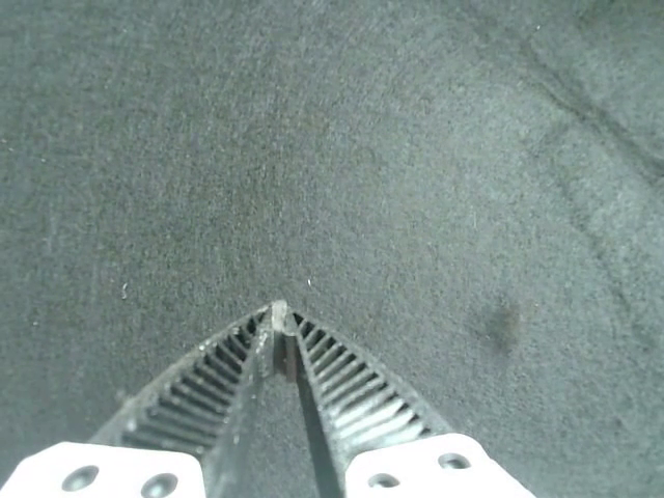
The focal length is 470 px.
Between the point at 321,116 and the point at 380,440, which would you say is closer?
the point at 380,440

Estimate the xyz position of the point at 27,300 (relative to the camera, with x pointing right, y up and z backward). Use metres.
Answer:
(-0.114, -0.020, -0.175)

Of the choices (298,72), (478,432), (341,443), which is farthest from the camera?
(298,72)

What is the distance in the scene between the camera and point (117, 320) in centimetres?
17.2

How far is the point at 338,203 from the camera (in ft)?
0.597

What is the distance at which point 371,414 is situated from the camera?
0.300ft

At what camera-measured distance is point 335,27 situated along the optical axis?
0.707 feet

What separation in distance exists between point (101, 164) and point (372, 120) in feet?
0.377

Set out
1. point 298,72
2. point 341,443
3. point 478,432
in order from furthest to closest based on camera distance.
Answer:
point 298,72, point 478,432, point 341,443

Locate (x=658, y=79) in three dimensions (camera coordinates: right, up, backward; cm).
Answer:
(14.0, 7.2, -20.1)

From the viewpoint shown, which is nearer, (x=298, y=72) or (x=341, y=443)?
(x=341, y=443)

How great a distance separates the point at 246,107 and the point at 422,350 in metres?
0.125

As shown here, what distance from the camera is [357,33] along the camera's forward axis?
0.214m

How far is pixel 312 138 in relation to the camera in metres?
0.195

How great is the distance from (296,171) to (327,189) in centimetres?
1.6

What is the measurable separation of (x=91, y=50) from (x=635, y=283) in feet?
0.814

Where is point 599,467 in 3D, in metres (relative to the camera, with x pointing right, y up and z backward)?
(0.081, -0.068, -0.144)

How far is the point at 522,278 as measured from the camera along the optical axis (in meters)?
0.171

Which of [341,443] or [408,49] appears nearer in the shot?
[341,443]

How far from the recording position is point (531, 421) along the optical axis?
5.91 inches

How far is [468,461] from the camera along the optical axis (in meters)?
0.078

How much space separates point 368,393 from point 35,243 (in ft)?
0.505

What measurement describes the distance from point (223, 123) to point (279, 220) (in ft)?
0.175
